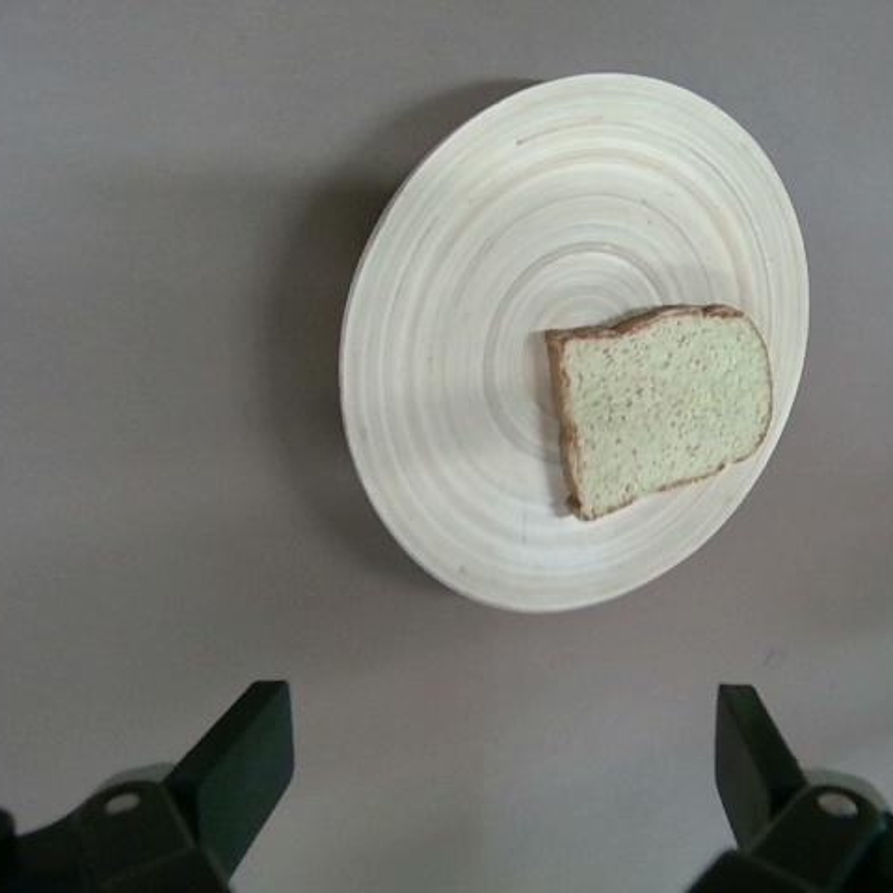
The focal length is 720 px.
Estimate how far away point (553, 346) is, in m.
0.407
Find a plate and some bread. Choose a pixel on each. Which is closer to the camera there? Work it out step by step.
Plate: at (599, 199), depth ≈ 39.2 cm
Bread: at (661, 395), depth ≈ 43.8 cm
Comparison: 39.2 < 43.8
Closer to the camera: plate
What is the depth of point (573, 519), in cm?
45.5
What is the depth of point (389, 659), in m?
0.450
